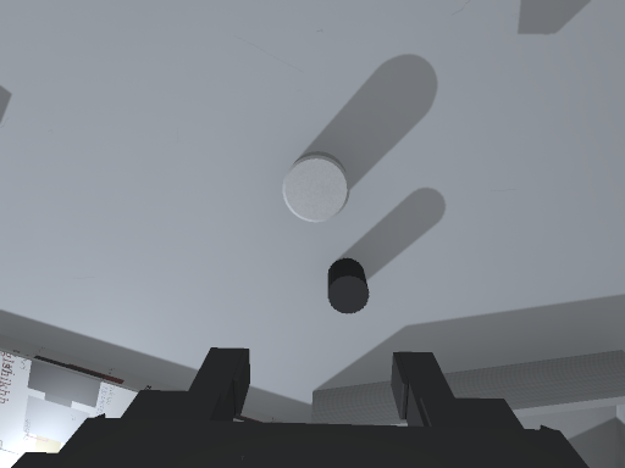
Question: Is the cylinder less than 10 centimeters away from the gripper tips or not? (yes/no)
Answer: Yes.

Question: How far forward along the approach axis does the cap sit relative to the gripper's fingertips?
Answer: Approx. 4.6 centimeters.

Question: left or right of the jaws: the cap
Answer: Right.

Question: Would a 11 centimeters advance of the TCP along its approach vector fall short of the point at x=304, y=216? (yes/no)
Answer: No.

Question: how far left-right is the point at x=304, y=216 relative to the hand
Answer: From here, 0.7 centimeters to the left.

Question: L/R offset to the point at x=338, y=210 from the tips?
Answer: Probably 0.6 centimeters to the right.

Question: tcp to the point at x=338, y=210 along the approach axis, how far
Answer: Roughly 4.3 centimeters.

